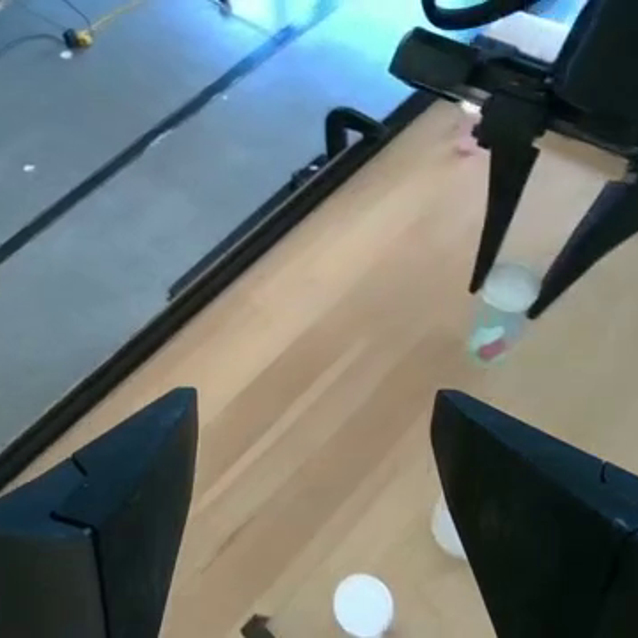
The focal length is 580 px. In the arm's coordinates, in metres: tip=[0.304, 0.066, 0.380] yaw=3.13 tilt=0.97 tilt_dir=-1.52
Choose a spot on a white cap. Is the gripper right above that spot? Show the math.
White cap: pixel (360, 603)
Spot straight below the gripper: (324, 600)
Error right in the picture ≈ 0.016 m
Error up in the picture ≈ -0.002 m
Picture right, in the arm's axes = (cos(yaw), sin(yaw)) = (cos(3.13), sin(3.13)) = (-1.000, 0.012)
Picture up, in the arm's axes = (-sin(yaw), cos(yaw)) = (-0.012, -1.000)
Move = error right · picture right + error up · picture up = 0.016 · (-1.000, 0.012) + (-0.002) · (-0.012, -1.000) = (-0.016, 0.002) m
Target = tip + move = (0.304, 0.066) + (-0.016, 0.002) = (0.288, 0.068) m
Distance to move = √((-0.016)² + 0.002²) = 0.016 m
Lined up (within 0.02 m)? 0.016 < 0.02, so yes
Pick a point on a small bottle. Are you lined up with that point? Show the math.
Small bottle: pixel (511, 289)
Spot straight below the gripper: (324, 600)
Error right in the picture ≈ 0.095 m
Error up in the picture ≈ 0.120 m
Picture right, in the arm's axes = (cos(yaw), sin(yaw)) = (cos(3.13), sin(3.13)) = (-1.000, 0.012)
Picture up, in the arm's axes = (-sin(yaw), cos(yaw)) = (-0.012, -1.000)
Move = error right · picture right + error up · picture up = 0.095 · (-1.000, 0.012) + 0.120 · (-0.012, -1.000) = (-0.096, -0.119) m
Target = tip + move = (0.304, 0.066) + (-0.096, -0.119) = (0.208, -0.053) m
Distance to move = √((-0.096)² + (-0.119)²) = 0.153 m
Lined up (within 0.02 m)? 0.153 ≥ 0.02, so no
